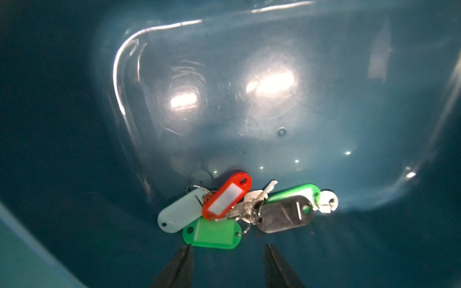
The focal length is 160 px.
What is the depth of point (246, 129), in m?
0.137
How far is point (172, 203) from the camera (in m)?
0.142
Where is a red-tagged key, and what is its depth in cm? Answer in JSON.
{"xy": [236, 187], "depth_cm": 13.2}
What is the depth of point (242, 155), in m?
0.139
